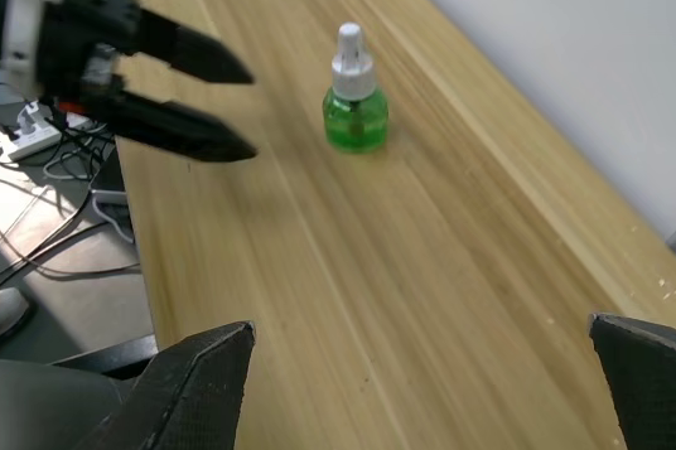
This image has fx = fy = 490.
Input: What's the end-to-end length of the white cap at pixel 352,75? A rough figure will do.
Output: approx. 45 mm
Input: How wide is the white cap at pixel 352,75, so I know how far to open the claw? A rough figure will do.
Output: approx. 26 mm
Input: Camera-to-bottle at pixel 355,106 range? A rough figure will do.
Output: approx. 323 mm
Input: The white cap at pixel 352,75 and the bottle at pixel 355,106: distance? A rough figure will do.
Output: approx. 21 mm
